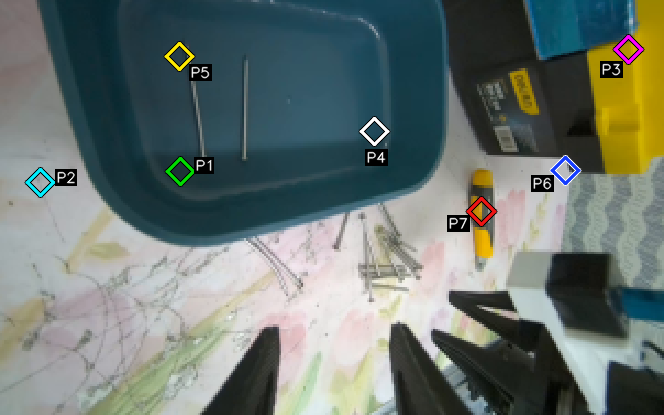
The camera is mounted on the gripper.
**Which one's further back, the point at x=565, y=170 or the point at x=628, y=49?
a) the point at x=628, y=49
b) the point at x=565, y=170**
b

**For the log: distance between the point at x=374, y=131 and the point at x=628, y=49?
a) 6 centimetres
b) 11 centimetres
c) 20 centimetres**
c

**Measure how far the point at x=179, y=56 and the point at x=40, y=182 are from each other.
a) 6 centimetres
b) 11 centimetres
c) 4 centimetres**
b

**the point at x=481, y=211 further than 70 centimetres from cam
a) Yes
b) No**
b

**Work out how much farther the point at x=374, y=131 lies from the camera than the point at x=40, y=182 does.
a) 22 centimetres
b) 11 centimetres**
b

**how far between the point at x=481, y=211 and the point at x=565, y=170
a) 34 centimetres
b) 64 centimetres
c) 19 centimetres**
a

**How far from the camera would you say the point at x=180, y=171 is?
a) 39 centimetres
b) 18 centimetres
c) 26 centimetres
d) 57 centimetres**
b

